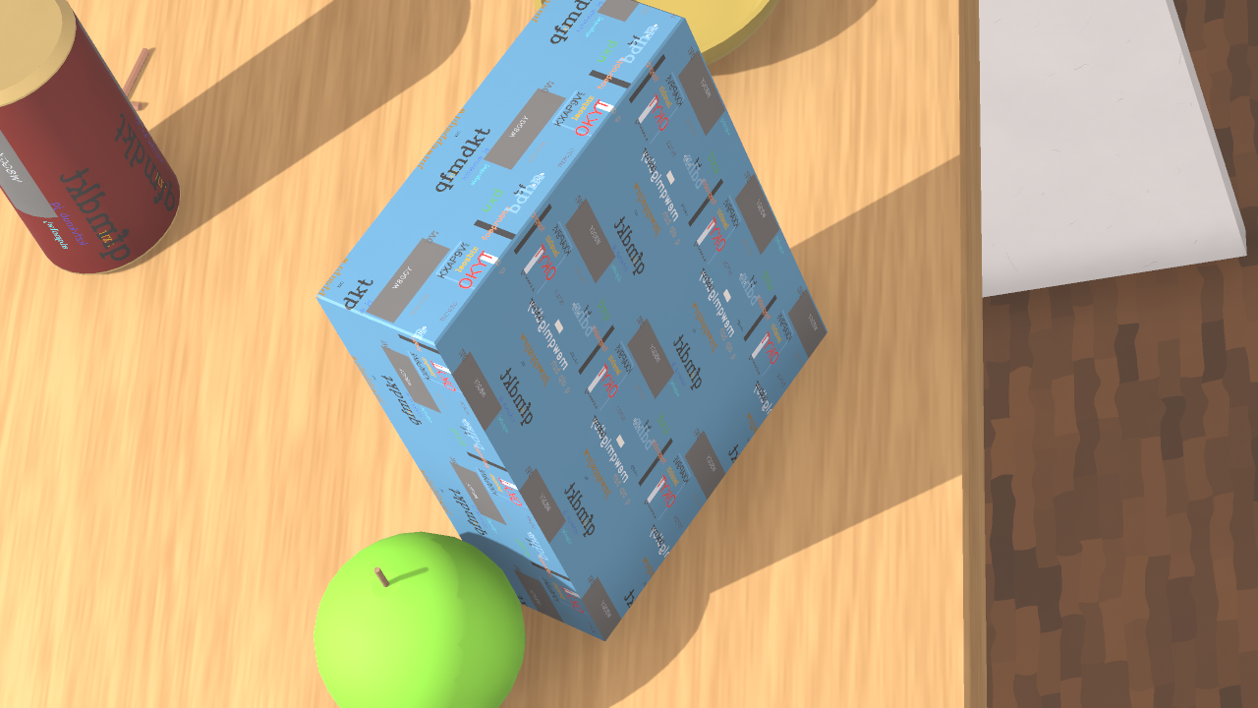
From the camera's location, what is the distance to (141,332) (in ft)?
5.888

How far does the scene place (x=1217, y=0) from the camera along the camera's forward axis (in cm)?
259.5

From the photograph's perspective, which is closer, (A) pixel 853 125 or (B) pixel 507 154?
(B) pixel 507 154

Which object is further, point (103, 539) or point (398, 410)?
point (103, 539)

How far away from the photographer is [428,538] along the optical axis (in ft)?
5.231

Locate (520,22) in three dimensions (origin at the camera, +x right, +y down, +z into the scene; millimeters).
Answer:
(-47, -144, 1835)

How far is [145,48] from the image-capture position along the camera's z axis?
1.893 metres

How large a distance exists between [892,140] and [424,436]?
0.278m

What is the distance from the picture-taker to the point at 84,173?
5.808 ft

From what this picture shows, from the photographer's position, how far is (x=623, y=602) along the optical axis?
162.3 cm

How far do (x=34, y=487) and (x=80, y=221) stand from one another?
11.6 centimetres

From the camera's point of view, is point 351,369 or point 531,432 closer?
point 531,432

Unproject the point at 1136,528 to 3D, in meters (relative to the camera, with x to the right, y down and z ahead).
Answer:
(0.286, 0.098, 2.382)

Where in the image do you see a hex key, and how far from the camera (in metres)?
[135,76], 1.885 metres

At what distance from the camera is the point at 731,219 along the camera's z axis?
1.599 metres

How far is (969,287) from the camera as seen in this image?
66.12 inches

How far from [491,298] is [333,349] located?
0.273 meters

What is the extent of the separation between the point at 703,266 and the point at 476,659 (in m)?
0.170
